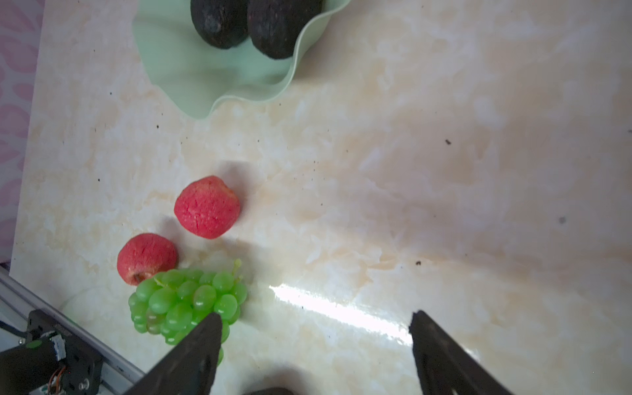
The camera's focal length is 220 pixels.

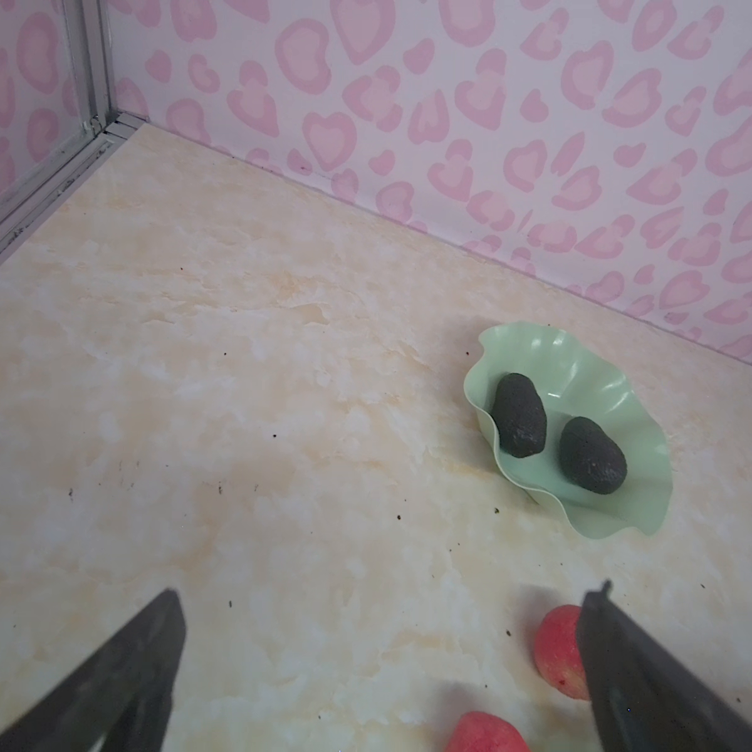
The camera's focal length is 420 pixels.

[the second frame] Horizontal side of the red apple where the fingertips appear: left
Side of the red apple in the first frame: left.
